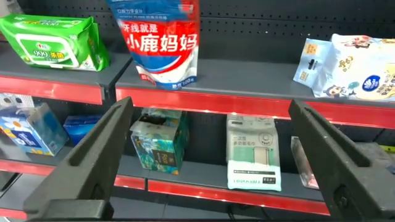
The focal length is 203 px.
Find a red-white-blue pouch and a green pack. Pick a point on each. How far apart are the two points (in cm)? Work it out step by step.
Red-white-blue pouch: pixel (160, 46), depth ≈ 37.4 cm
Green pack: pixel (52, 43), depth ≈ 42.9 cm
Difference in the image plane ≈ 24.2 cm
Depth difference = 42.9 - 37.4 = 5.5 cm
Straight-line distance = √(difference in the image plane² + depth difference²) = √(24.2² + 5.5²) = 24.8 cm
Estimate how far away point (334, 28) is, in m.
0.59
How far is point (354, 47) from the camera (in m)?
0.34
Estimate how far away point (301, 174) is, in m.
0.71
